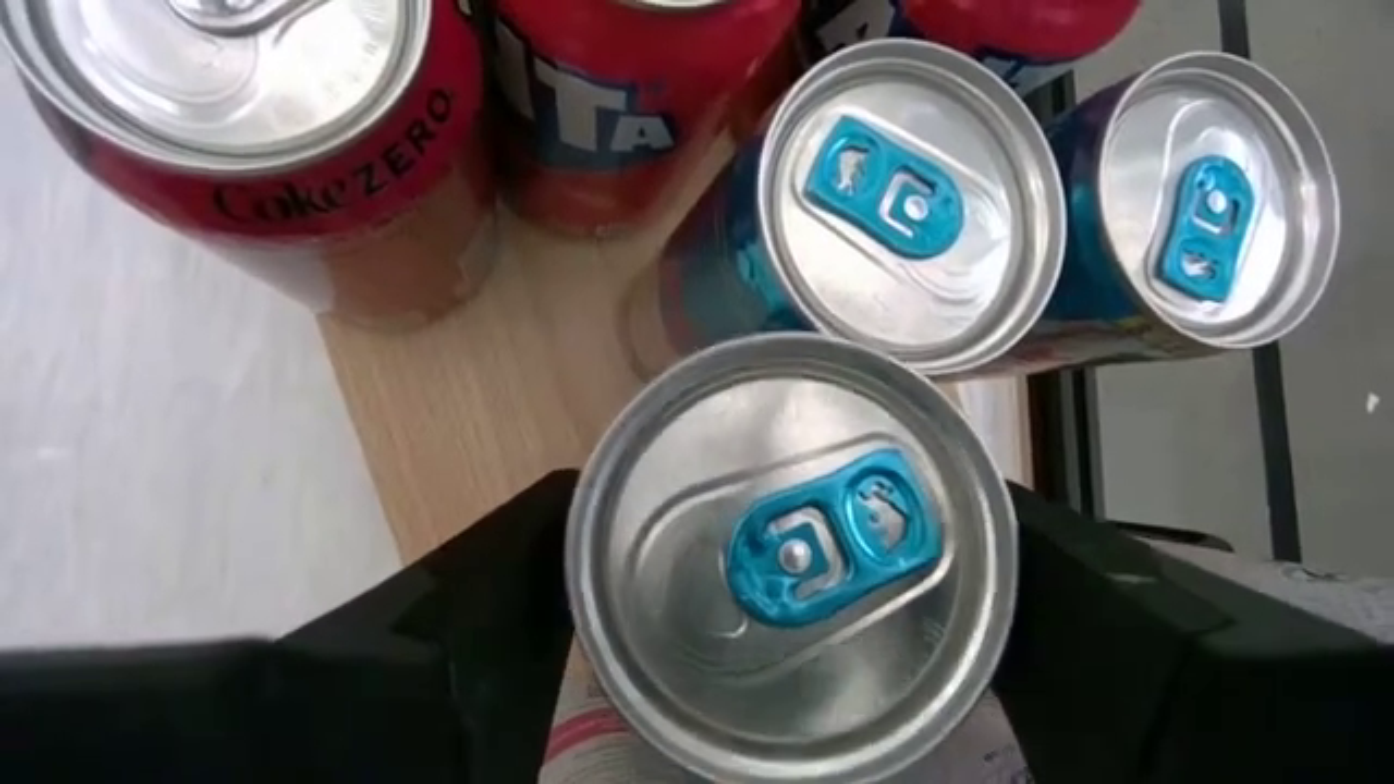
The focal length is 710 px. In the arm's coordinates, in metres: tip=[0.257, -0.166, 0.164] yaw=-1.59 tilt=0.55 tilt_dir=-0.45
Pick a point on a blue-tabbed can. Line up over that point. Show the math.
Blue-tabbed can: at (789, 554)
Where the gripper would land: (764, 514)
Error right in the image ≈ -0.006 m (as if seen from straight overhead; perspective puts the point's pixel right of the landing spot)
Error up in the image ≈ -0.004 m
Image right, in the arm's axes = (cos(yaw), sin(yaw)) = (cos(-1.59), sin(-1.59)) = (-0.019, -1.000)
Image up, in the arm's axes = (-sin(yaw), cos(yaw)) = (1.000, -0.019)
Move = error right * image right + error up * image up = -0.006 * (-0.019, -1.000) + (-0.004) * (1.000, -0.019) = (-0.004, 0.006) m
New position = tip + move = (0.257, -0.166) + (-0.004, 0.006) = (0.253, -0.160) m
Distance to move = sqrt((-0.004)^2 + 0.006^2) = 0.007 m
Already lined up (within 0.02 m)? 0.007 < 0.02, so yes
